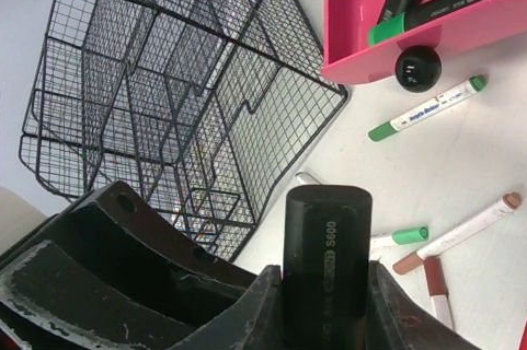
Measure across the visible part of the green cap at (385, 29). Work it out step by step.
Actual size: about 2.9 cm
Edges: (368, 37), (405, 21)
Apparent size = sqrt((405 - 368)^2 + (37 - 21)^2) = 40 px
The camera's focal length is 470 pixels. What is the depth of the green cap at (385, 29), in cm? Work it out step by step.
Distance from the camera = focal length * actual size / apparent size = 470 * 2.9 / 40 = 34.1 cm
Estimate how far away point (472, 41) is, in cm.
29.3
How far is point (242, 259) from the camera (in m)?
0.63
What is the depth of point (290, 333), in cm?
13.8
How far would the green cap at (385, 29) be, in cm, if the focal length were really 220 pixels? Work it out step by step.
Distance from the camera = focal length * actual size / apparent size = 220 * 2.9 / 40 = 15.9 cm
